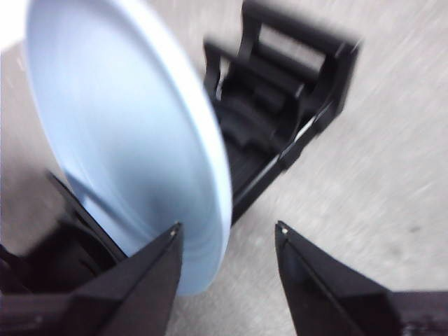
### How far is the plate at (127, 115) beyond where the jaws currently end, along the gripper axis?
92 millimeters from the fingertips.

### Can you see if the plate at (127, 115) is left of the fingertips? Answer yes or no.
Yes

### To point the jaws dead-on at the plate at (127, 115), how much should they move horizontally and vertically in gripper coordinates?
The gripper should go 67 millimeters to the left and 32 millimeters up.

